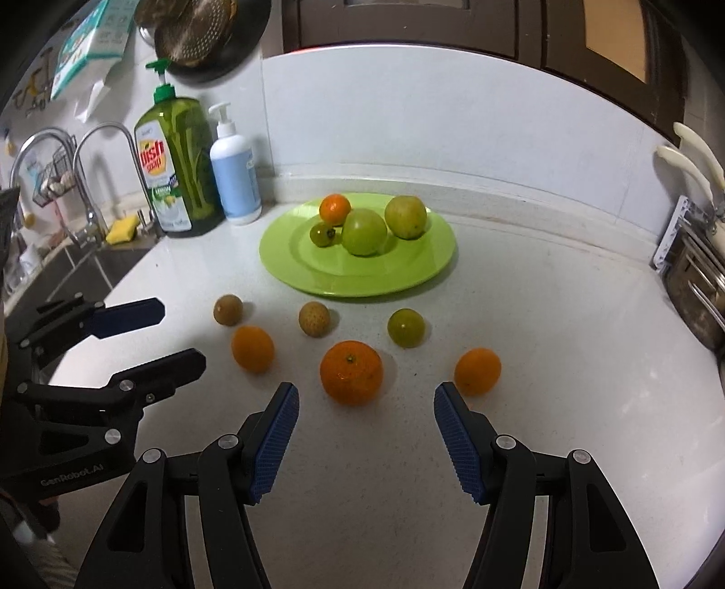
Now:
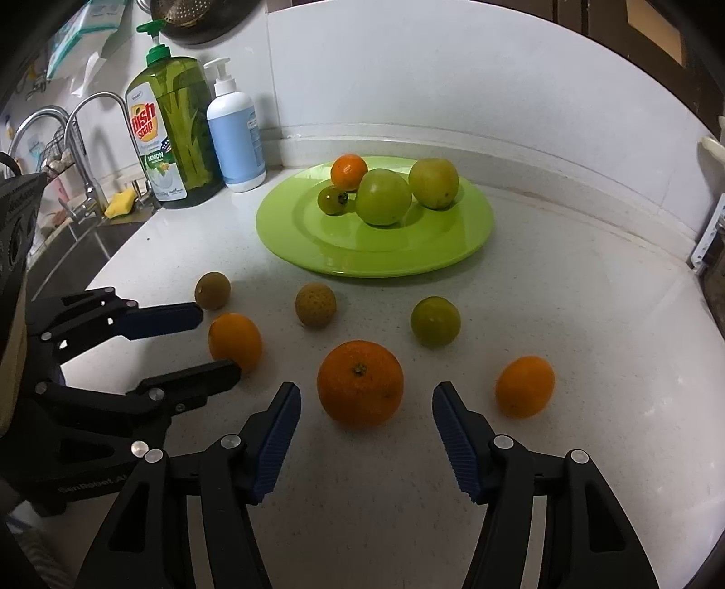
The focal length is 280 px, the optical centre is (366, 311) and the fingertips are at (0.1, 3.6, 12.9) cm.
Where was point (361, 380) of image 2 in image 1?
[352, 366]
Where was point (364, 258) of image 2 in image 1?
[349, 282]
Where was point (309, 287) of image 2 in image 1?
[309, 305]
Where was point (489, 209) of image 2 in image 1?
[453, 235]
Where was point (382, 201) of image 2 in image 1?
[363, 235]
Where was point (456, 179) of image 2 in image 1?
[424, 213]
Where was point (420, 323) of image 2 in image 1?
[394, 329]
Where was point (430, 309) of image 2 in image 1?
[401, 318]
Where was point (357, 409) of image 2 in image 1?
[350, 387]
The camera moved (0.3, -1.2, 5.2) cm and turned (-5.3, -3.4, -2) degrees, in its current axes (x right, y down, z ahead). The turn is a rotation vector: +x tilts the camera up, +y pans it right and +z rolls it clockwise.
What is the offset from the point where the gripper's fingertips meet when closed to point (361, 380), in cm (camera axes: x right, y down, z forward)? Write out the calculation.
Match in image 1: (352, 366)
Lens distortion: small
Without the rotation = (352, 366) rotated by (5.3, 3.4, 2) degrees = (367, 339)
Parallax in y = 339 - 380 = -41 px
Pixels from centre = 339 - 311 = 28 px
Depth = (focal length · move down - pixels from centre · move ahead) / parallax = (280 · (-1.2) - 28 · 5.2) / (-41) = (-336 - 145.6) / (-41) = -481.6 / (-41) = 11.7 cm
Right of the camera = (x - centre x) · depth / focal length = (361 - 366) · 11.7 / 280 = -0.2 cm
Down from the camera = (y - centre y) · depth / focal length = (380 - 311) · 11.7 / 280 = 2.9 cm
Offset = (right, down, depth) - fingertips = (-0.2, 2.9, 11.7) - (0.1, 3.6, 12.9) = (-0.3, -0.7, -1.2) cm
Is that point where the fingertips would close? yes
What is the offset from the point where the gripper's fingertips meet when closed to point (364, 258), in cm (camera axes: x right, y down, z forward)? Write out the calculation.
Match in image 1: (349, 282)
Lens distortion: small
Without the rotation = (349, 282) rotated by (5.3, 3.4, 2) degrees = (367, 255)
Parallax in x = 367 - 364 = 3 px, too small to triangulate
Depth by eye ≈ 19.7 cm
Right of the camera = (x - centre x) · depth / focal length = (364 - 366) · 19.7 / 280 = -0.1 cm
Down from the camera = (y - centre y) · depth / focal length = (258 - 311) · 19.7 / 280 = -3.7 cm
Offset = (right, down, depth) - fingertips = (-0.1, -3.7, 19.7) - (0.1, 3.6, 12.9) = (-0.2, -7.3, 6.8) cm
Is that point where the fingertips would close? no
